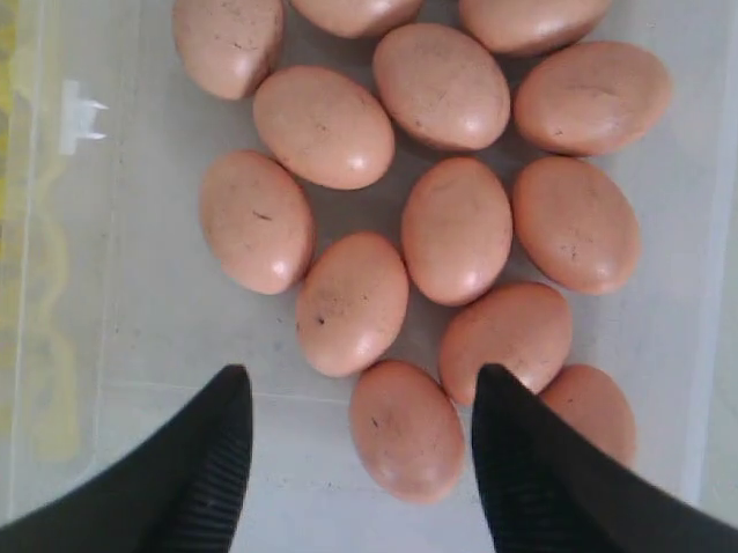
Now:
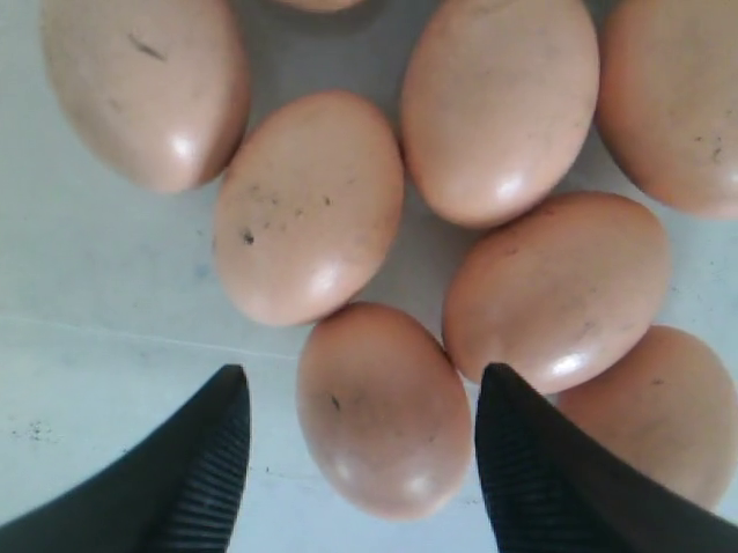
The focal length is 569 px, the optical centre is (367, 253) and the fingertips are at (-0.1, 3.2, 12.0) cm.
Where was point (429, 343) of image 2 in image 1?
[431, 382]
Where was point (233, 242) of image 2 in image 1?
[311, 324]
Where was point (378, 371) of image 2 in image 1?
[400, 400]
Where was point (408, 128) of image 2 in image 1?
[407, 252]
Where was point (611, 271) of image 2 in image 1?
[531, 327]
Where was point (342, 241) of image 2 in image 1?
[375, 320]
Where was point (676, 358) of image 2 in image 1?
[581, 383]
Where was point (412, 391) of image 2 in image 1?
[421, 412]
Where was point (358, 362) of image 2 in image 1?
[387, 395]
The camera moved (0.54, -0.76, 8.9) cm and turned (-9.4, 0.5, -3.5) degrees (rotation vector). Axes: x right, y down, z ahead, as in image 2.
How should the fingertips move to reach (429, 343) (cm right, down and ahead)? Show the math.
Same point in image 1: (431, 382)
Lens distortion: small
Corrected for the turn = (431, 382) rotated by (9.4, -0.5, 3.5) degrees = (420, 290)
Disparity in y = 290 - 343 = -53 px
Pixels from centre = 290 - 253 = 37 px
Depth = (focal length · move down - pixels from centre · move ahead) / disparity = (569 · (-0.76) - 37 · 8.9) / (-53) = (-432.44 - 329.3) / (-53) = -761.74 / (-53) = 14.4 cm
Right of the camera = (x - centre x) · depth / focal length = (429 - 367) · 14.4 / 569 = 1.6 cm
Down from the camera = (y - centre y) · depth / focal length = (343 - 253) · 14.4 / 569 = 2.3 cm
Offset = (right, down, depth) - fingertips = (1.6, 2.3, 14.4) - (-0.1, 3.2, 12.0) = (1.7, -0.9, 2.4) cm
Would closing now pinch that exact spot? no
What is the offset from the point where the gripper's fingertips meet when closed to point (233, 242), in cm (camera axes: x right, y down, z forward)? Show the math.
Same point in image 1: (311, 324)
Lens distortion: small
Corrected for the turn = (311, 324) rotated by (9.4, -0.5, 3.5) degrees = (305, 227)
Disparity in x = 305 - 233 = 72 px
Pixels from centre = 305 - 367 = -62 px
Depth = (focal length · move right - pixels from centre · move ahead) / disparity = (569 · 0.54 - (-62) · 8.9) / 72 = (307.26 - (-551.8)) / 72 = 859.06 / 72 = 11.9 cm
Right of the camera = (x - centre x) · depth / focal length = (233 - 367) · 11.9 / 569 = -2.8 cm
Down from the camera = (y - centre y) · depth / focal length = (242 - 253) · 11.9 / 569 = -0.2 cm
Offset = (right, down, depth) - fingertips = (-2.8, -0.2, 11.9) - (-0.1, 3.2, 12.0) = (-2.7, -3.4, -0.1) cm
Would closing now pinch that exact spot? no
